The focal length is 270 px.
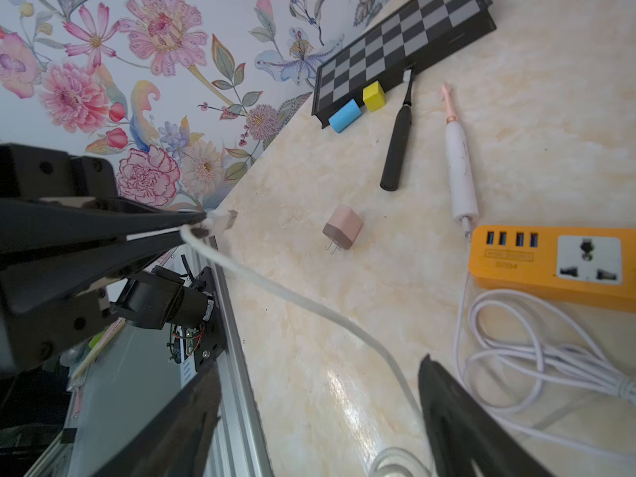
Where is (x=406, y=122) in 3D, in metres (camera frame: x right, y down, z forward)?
(0.129, -0.158, 0.381)

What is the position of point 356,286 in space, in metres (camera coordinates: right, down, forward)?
(0.049, 0.056, 0.343)

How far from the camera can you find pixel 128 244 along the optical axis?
0.130 m

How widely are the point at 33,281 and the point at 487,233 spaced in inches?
12.04

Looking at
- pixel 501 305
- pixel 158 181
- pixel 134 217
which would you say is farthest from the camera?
pixel 158 181

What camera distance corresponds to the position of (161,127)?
1.990 feet

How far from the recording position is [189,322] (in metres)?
0.474

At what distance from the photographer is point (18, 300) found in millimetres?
112

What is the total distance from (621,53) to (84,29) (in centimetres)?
78.9

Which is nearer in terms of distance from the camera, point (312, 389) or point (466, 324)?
point (466, 324)

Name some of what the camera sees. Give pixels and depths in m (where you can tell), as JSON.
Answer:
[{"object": "USB ports", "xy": [511, 239], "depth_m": 0.230}, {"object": "white cable", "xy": [299, 301]}, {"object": "white toothbrush", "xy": [462, 173], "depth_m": 0.292}, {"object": "black toothbrush", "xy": [396, 140], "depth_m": 0.373}, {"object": "orange power strip", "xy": [526, 264], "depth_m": 0.216}]

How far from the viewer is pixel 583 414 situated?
18.7cm

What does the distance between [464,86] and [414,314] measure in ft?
1.003

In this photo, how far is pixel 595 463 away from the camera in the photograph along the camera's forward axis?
6.99 inches

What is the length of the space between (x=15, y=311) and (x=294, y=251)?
342 mm

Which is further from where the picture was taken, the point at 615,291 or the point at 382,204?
the point at 382,204

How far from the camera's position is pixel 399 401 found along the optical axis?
0.261 meters

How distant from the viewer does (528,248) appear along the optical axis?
0.221 m
